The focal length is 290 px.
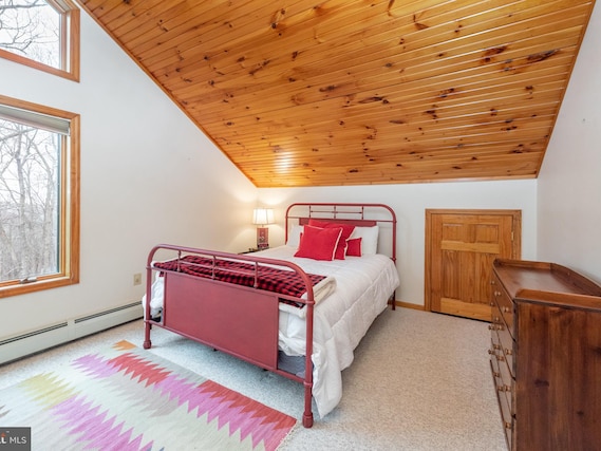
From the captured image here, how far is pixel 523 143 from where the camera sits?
2507 millimetres

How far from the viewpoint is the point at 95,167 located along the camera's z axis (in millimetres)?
2547

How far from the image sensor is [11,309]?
2104mm

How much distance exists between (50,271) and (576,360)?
11.2 feet

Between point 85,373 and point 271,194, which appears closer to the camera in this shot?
point 85,373

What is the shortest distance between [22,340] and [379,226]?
3.50 meters

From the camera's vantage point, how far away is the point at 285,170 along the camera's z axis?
3885mm

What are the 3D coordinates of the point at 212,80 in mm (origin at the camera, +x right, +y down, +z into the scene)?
(-852, -1400, 2780)

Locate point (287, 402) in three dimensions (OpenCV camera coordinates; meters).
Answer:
(-0.08, 1.07, 1.74)

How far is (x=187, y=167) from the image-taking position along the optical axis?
339 centimetres

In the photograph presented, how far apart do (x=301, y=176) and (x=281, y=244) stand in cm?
107

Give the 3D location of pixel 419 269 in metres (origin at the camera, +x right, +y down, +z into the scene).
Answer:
(1.37, 0.51, 3.36)

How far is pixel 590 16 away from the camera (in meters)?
1.62

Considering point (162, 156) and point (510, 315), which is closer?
point (510, 315)

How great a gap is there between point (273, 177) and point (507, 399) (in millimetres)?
3443

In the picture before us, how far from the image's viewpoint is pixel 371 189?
3612mm

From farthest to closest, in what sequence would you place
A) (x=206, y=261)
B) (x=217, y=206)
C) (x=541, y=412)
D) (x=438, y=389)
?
(x=217, y=206), (x=206, y=261), (x=438, y=389), (x=541, y=412)

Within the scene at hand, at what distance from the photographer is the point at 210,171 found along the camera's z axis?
3.70 metres

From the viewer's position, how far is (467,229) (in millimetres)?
3103

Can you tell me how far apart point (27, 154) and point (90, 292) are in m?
1.22

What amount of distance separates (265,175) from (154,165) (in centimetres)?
154

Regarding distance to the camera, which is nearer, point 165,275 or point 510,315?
point 510,315

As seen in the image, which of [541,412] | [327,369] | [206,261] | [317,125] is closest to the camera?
[541,412]
